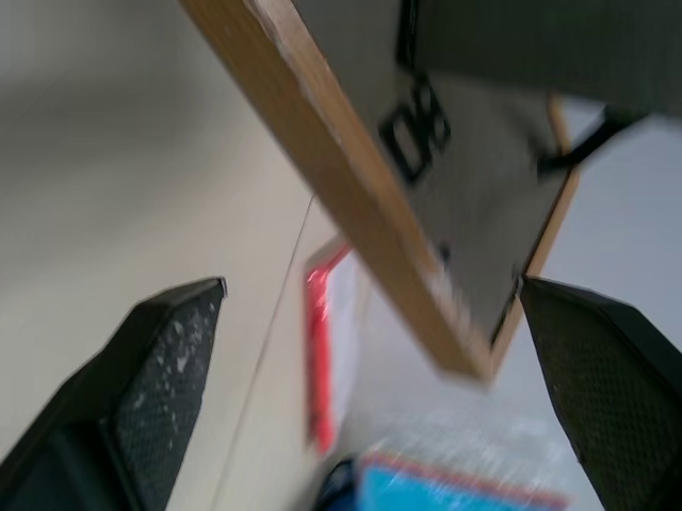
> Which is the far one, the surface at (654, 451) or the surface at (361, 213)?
the surface at (361, 213)
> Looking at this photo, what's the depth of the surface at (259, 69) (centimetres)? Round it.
9 cm
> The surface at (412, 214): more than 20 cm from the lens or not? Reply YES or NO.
NO
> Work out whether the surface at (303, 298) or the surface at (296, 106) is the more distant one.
the surface at (303, 298)
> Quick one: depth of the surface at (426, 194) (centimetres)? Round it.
13 cm
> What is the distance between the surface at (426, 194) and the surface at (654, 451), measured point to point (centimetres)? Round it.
8 cm
